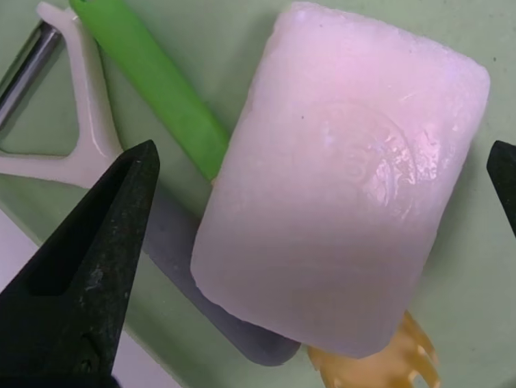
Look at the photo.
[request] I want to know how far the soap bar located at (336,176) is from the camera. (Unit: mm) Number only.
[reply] 106
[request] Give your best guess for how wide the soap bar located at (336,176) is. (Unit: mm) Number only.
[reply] 56
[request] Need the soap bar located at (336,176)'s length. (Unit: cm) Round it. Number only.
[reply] 8
